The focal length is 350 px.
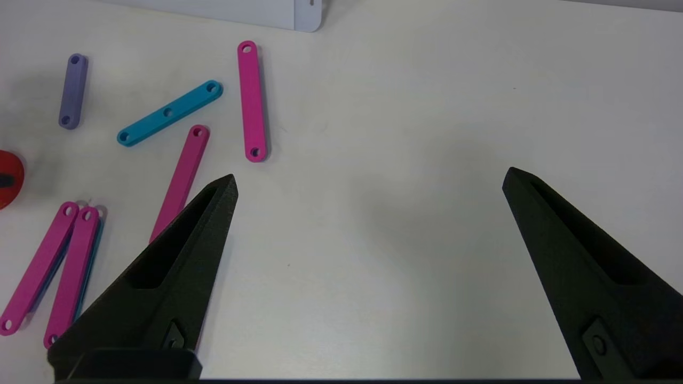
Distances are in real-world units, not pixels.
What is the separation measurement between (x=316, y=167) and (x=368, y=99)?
8.4 centimetres

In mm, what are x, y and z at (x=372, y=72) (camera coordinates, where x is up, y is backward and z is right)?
(123, -343, 28)

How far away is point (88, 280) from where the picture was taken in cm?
32.7

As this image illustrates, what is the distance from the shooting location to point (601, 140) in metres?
0.305

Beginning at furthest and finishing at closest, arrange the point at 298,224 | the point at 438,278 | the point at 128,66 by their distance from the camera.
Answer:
the point at 128,66, the point at 298,224, the point at 438,278

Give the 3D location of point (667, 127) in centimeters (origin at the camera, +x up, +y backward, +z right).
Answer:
(6.1, -30.1, 28.3)

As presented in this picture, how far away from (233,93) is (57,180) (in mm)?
204

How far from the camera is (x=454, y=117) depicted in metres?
0.324

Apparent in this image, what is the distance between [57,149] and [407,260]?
0.378 m

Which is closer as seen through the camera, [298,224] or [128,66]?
[298,224]

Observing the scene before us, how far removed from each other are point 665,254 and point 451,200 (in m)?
0.173

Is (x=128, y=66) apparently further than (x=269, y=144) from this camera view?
Yes

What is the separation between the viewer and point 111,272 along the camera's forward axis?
32.6 centimetres

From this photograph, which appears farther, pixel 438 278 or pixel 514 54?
pixel 514 54

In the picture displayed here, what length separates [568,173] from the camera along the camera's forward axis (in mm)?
301

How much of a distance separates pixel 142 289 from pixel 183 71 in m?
0.353

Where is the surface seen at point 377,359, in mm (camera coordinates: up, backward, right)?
(-133, -283, 27)

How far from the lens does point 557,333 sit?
10.76 inches

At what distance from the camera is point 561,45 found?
328 millimetres

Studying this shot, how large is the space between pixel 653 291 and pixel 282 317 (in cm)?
26.8

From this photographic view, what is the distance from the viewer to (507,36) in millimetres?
336

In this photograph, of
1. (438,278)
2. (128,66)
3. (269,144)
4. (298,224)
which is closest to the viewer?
(438,278)

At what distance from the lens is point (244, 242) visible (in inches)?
12.53
